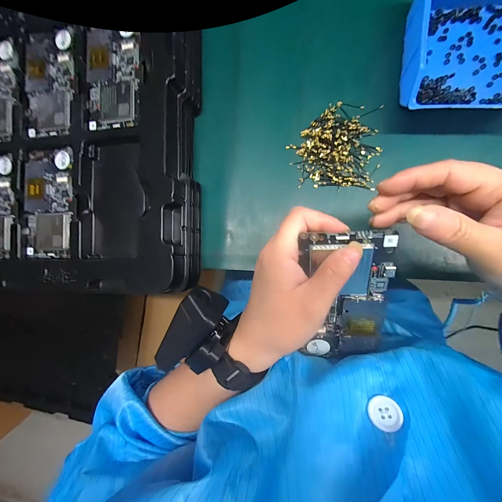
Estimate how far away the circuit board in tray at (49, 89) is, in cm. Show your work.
Endpoints: (49, 32), (49, 135)
Physical size ≈ 12.1 cm
Apparent size = 135 - 32 = 103 px
Focal length ≈ 240 px
Depth = focal length · physical size / apparent size = 240 · 12.1 / 103 = 28.2 cm
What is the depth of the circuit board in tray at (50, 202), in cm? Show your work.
Endpoints: (49, 150), (45, 258)
Physical size ≈ 12.6 cm
Apparent size = √((49 - 45)² + (258 - 150)²) = 108 px
Depth = focal length · physical size / apparent size = 240 · 12.6 / 108 = 28.0 cm
